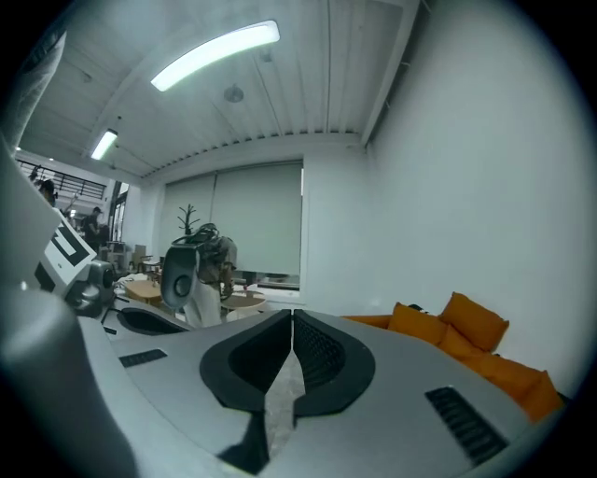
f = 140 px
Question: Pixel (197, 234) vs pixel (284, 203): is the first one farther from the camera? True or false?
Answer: False

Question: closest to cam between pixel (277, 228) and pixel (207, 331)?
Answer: pixel (207, 331)

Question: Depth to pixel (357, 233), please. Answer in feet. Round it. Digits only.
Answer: 6

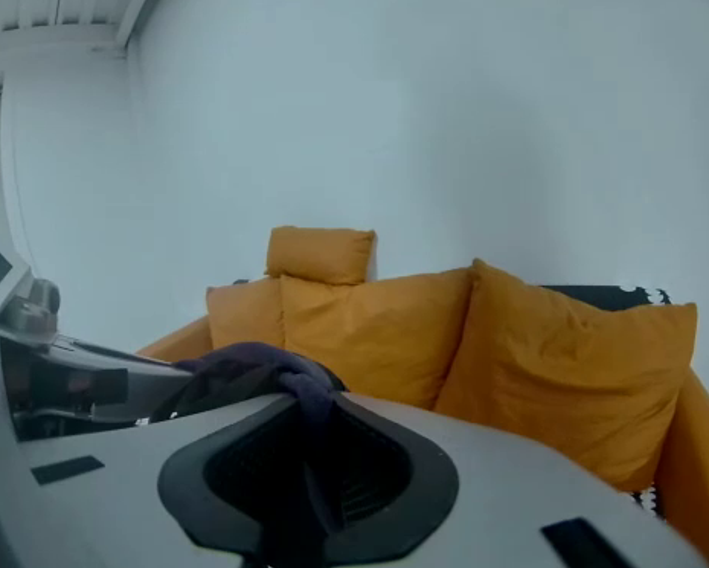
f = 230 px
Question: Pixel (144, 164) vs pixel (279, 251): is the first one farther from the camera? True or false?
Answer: True

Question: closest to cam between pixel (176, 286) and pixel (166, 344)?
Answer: pixel (166, 344)

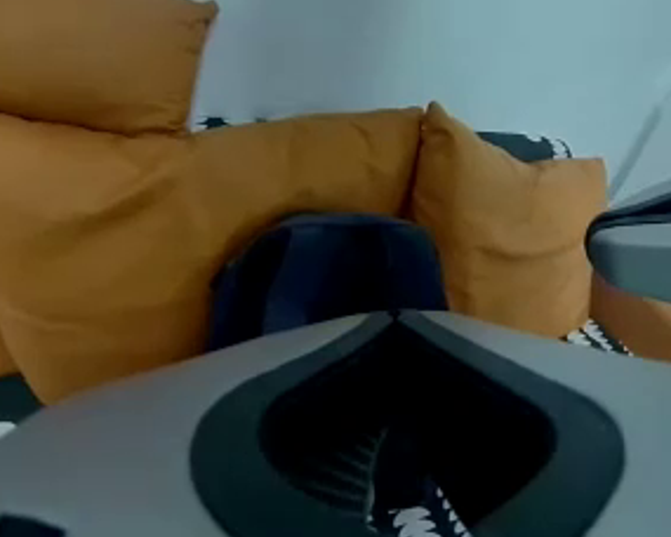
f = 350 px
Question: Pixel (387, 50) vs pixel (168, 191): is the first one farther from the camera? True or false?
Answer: True

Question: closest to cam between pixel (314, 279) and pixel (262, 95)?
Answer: pixel (314, 279)

